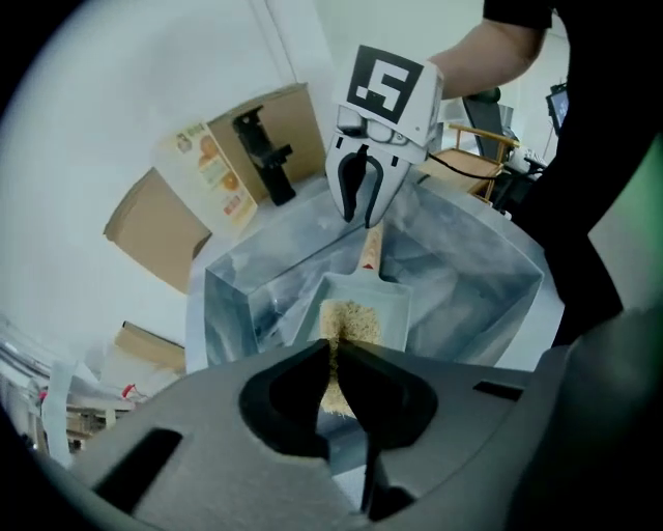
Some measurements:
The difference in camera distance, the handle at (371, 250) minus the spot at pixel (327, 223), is -5.2 cm.
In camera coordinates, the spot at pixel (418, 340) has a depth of 21.3 cm.
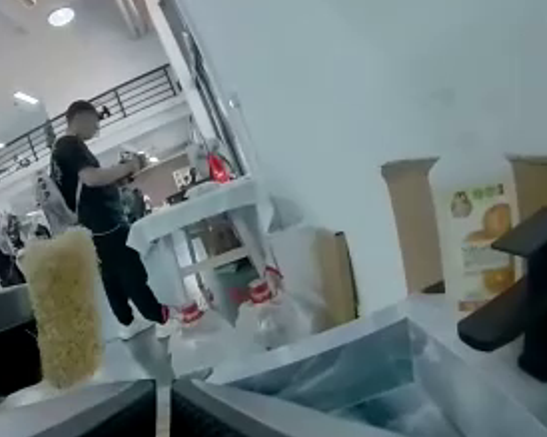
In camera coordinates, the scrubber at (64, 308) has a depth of 12.7 cm.
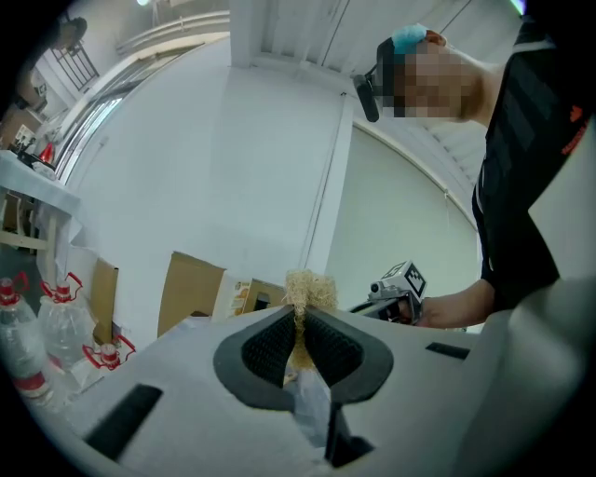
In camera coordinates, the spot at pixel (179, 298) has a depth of 48.5 cm.
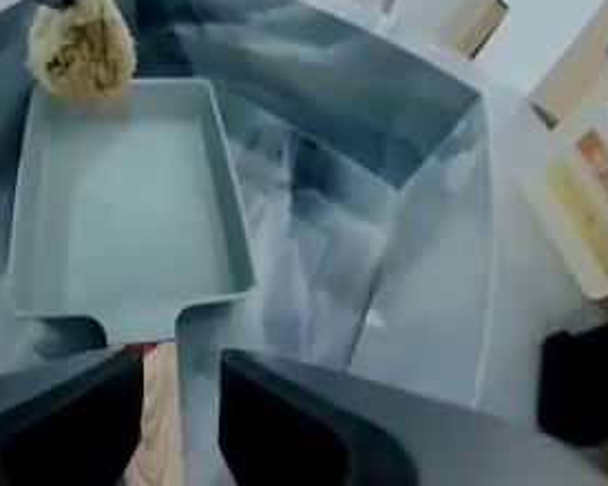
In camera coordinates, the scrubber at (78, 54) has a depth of 10.7 cm.
